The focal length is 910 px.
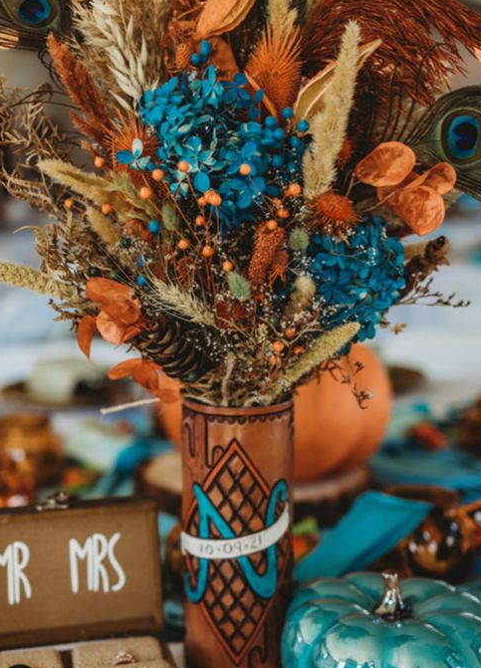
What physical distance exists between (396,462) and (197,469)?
736 millimetres

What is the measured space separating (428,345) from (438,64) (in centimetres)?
170

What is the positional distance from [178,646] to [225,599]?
5.2 inches

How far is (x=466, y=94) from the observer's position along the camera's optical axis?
79cm

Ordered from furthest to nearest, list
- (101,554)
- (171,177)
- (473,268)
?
(473,268) > (101,554) > (171,177)

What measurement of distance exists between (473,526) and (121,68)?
0.69m

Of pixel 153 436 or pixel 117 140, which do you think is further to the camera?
pixel 153 436

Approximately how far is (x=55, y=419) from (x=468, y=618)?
3.66ft

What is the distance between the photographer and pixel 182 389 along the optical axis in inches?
34.8

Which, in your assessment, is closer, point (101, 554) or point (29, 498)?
point (101, 554)

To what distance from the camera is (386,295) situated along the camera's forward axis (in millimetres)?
820

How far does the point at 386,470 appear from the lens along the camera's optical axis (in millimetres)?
1490

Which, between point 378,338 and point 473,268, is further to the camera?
point 473,268

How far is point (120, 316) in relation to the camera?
2.48 feet

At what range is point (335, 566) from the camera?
3.40 feet

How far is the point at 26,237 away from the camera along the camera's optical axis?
5631 mm

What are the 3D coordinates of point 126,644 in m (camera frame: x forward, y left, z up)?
(0.88, 0.11, -0.30)

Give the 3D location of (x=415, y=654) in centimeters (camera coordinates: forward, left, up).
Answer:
(77, -15, -27)

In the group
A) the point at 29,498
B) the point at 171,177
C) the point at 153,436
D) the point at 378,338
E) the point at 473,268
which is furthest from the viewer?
the point at 473,268

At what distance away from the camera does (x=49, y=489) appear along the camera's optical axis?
1387mm

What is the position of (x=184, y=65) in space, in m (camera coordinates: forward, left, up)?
(0.80, 0.05, 0.23)

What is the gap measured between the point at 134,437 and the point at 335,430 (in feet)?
1.61

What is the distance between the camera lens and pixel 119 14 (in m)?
0.77
